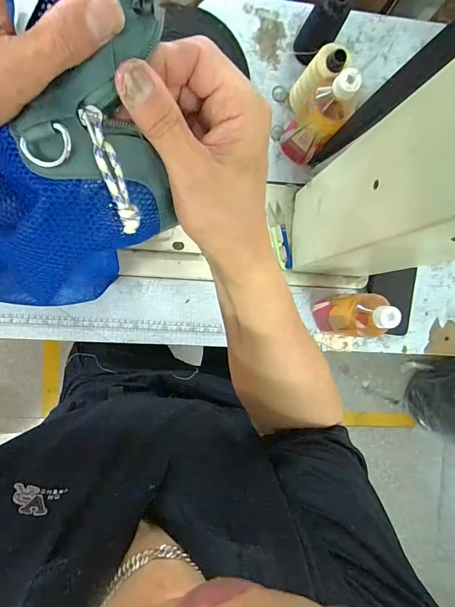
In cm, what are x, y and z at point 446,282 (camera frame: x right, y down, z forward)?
(41.4, -3.7, 71.5)

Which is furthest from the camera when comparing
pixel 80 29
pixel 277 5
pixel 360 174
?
pixel 277 5

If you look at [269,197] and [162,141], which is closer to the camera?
[162,141]

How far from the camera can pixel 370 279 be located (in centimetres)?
69.5

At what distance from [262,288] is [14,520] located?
8.78 inches

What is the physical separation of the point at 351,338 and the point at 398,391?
0.995m

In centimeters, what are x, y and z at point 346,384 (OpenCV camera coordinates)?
(48.8, 34.0, 150.2)

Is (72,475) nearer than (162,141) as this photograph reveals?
No

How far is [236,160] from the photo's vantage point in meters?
0.199

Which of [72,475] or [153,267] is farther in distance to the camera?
[153,267]

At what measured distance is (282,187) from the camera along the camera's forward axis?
2.195 ft

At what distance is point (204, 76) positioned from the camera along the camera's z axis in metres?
0.195

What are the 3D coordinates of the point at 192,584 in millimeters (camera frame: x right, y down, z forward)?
(-19, 153, 186)

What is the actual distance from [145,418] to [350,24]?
2.476 feet

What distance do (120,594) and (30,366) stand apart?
1.307m

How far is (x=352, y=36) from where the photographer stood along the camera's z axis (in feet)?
2.250

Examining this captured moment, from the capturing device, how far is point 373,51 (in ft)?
2.279

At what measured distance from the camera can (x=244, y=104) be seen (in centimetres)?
19.8

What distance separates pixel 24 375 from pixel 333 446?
4.243 feet

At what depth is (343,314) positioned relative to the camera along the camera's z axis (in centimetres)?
55.6

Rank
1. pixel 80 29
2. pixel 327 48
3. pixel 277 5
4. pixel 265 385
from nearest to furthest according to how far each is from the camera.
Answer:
pixel 80 29
pixel 265 385
pixel 327 48
pixel 277 5

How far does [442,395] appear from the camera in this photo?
4.267ft

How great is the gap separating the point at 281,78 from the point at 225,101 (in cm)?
55.2
